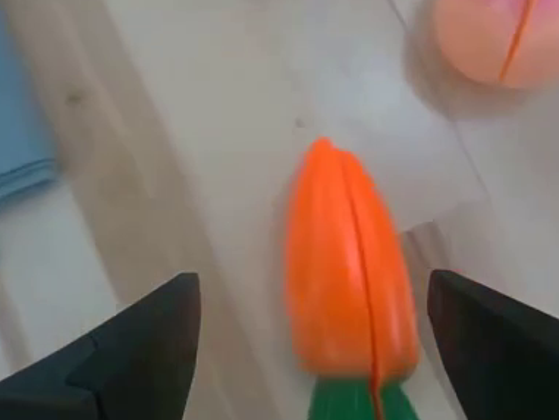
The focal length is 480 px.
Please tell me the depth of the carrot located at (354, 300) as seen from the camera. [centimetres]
13.0 centimetres from the camera.
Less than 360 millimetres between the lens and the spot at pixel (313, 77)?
Yep.
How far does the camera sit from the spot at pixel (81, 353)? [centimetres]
It's roughly 6.7 centimetres from the lens.
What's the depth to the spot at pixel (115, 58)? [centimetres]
Roughly 17.2 centimetres from the viewpoint.
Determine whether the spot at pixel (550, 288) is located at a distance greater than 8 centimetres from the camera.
Yep.
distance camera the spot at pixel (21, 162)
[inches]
Roughly 6.1 inches from the viewpoint.
